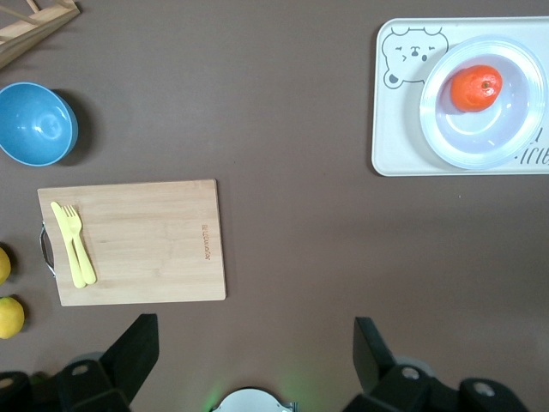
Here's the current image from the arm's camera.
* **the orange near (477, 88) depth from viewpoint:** 0.534 metres
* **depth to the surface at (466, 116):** 0.597 metres
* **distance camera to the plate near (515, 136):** 0.605 metres
